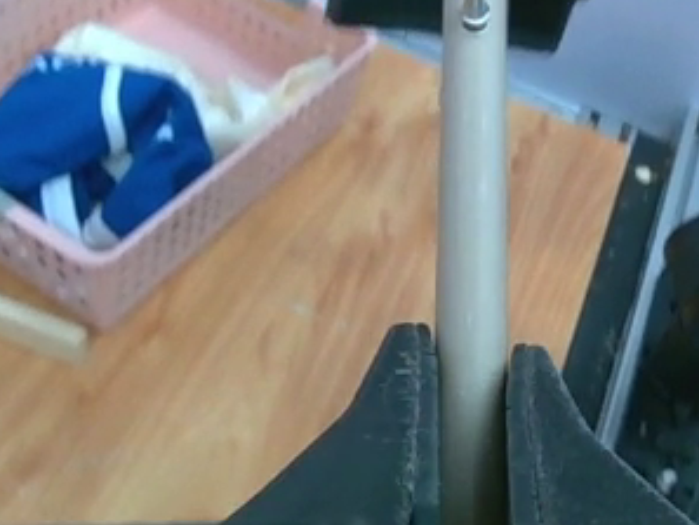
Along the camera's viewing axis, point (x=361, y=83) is 83.3 cm out.
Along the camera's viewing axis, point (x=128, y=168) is 65.9 cm out.
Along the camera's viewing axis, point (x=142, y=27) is 82.4 cm out.
